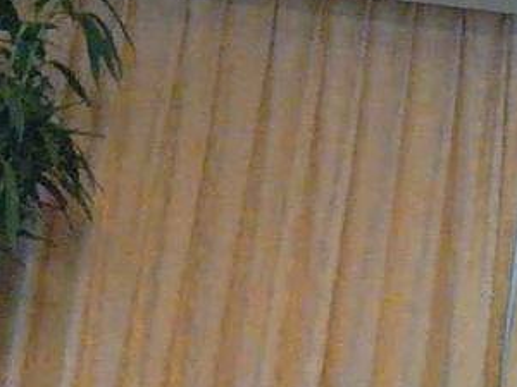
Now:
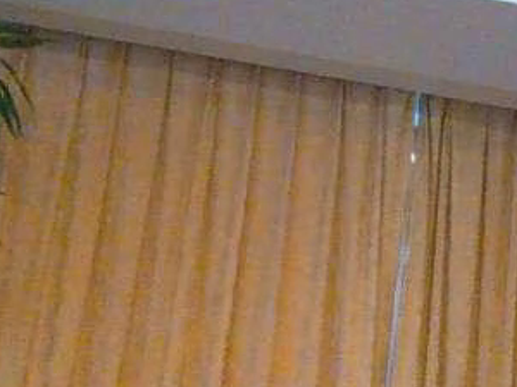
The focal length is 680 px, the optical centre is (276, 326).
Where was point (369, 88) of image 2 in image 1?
[492, 17]
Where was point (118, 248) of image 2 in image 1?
[221, 196]
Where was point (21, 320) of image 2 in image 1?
[125, 270]
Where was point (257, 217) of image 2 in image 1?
[366, 161]
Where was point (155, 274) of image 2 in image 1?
[259, 222]
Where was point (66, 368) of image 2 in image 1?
[169, 319]
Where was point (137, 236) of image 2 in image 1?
[240, 183]
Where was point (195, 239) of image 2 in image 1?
[300, 186]
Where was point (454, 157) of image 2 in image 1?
out of view
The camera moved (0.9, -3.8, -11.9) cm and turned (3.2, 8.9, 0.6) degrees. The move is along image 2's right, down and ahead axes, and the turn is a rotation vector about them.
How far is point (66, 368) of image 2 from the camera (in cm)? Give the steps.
In image 1: (169, 319)
Lens distortion: small
With the camera's turn undone = (169, 319) rotated by (-3.2, -8.9, -0.6) degrees = (57, 359)
Disparity in x = 57 - 66 = -9 px, too small to triangulate
Depth by eye: about 246.6 cm
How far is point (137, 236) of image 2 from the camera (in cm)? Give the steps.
In image 1: (240, 183)
Lens distortion: small
With the camera's turn undone = (240, 183) rotated by (-3.2, -8.9, -0.6) degrees = (132, 221)
Disparity in y = 221 - 236 = -15 px
Pixels from centre = 221 - 326 = -105 px
Depth = (focal length * move down - pixels from centre * move ahead) / disparity = (680 * (-3.8) - (-105) * (-11.9)) / (-15) = (-2584 - 1249.5) / (-15) = -3833.5 / (-15) = 255.6 cm
